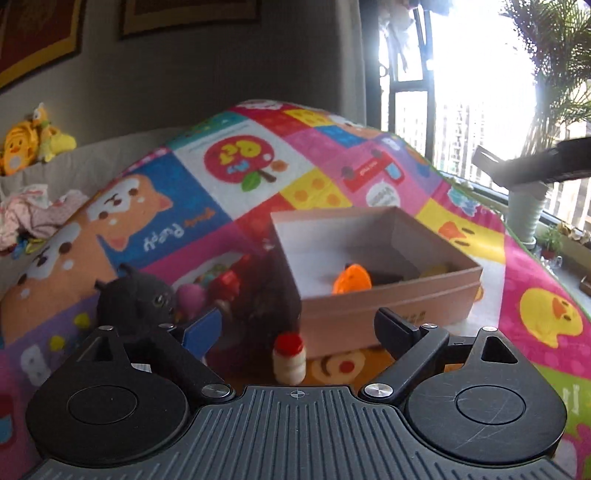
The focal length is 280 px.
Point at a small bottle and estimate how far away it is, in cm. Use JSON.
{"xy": [290, 358], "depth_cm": 19.2}
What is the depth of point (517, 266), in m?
0.339
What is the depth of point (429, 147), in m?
2.561
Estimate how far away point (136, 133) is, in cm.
92.7
